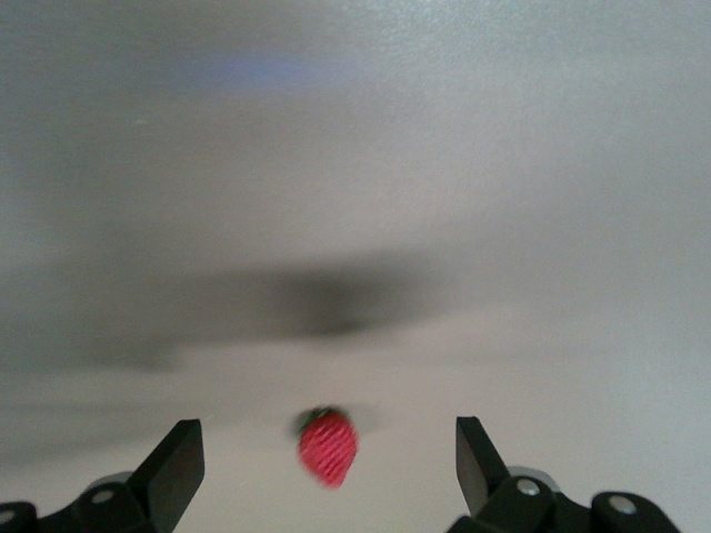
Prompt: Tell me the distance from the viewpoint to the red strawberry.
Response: approx. 217 mm

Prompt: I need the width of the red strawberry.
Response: approx. 30 mm

